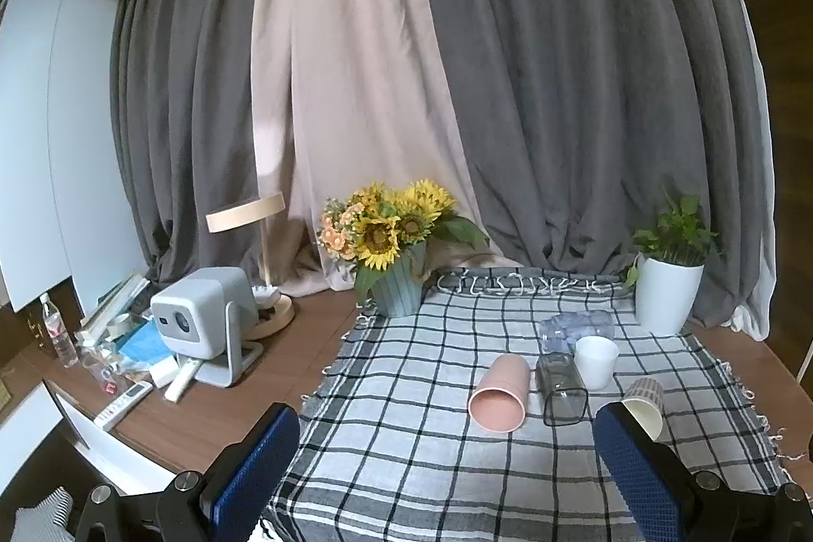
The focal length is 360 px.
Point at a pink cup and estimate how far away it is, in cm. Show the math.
Position in the image: (499, 394)
Opposite edges: (477, 384), (528, 401)
Apparent span = √((528 − 477)² + (401 − 384)²) = 54 px
True span ≈ 6.7 cm
Depth = focal length × true span ÷ apparent span = 360 × 6.7 ÷ 54 = 44.7 cm
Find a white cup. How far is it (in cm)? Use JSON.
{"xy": [595, 361], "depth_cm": 48.4}
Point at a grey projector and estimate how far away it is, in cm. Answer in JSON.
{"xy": [203, 319], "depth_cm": 48.2}
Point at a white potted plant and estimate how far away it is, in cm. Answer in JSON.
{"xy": [669, 275], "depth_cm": 55.9}
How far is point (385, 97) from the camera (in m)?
0.671
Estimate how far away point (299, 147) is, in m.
0.727
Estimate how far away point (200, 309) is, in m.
0.476
